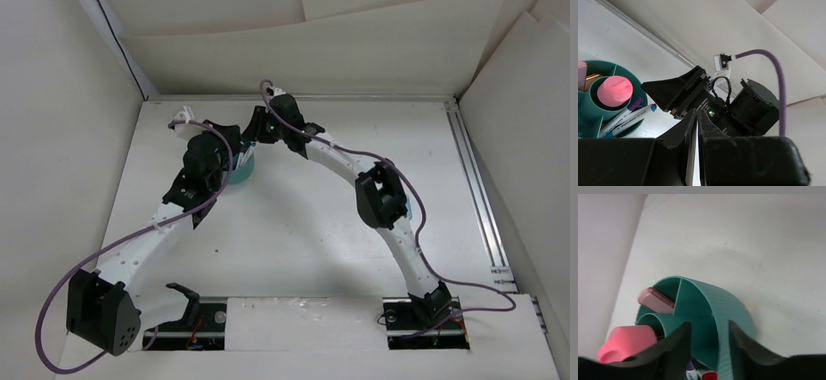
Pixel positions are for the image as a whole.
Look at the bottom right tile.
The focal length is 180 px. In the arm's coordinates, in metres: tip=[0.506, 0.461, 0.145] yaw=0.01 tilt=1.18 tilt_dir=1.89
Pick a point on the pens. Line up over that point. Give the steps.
Pens: at (710, 378)
Where the gripper would land: (721, 325)
Error right in the image ~ -0.005 m
Error up in the image ~ -0.045 m
Image right, in the arm's axes = (cos(yaw), sin(yaw)) = (cos(0.01), sin(0.01)) = (1.000, 0.010)
Image up, in the arm's axes = (-sin(yaw), cos(yaw)) = (-0.010, 1.000)
Move = error right * image right + error up * image up = -0.005 * (1.000, 0.010) + (-0.045) * (-0.010, 1.000) = (-0.005, -0.045) m
Target = tip + move = (0.506, 0.461) + (-0.005, -0.045) = (0.501, 0.416) m
Length of the move = sqrt((-0.005)**2 + (-0.045)**2) = 0.045 m
Lined up to begin with (within 0.02 m)? 0.045 >= 0.02, so no
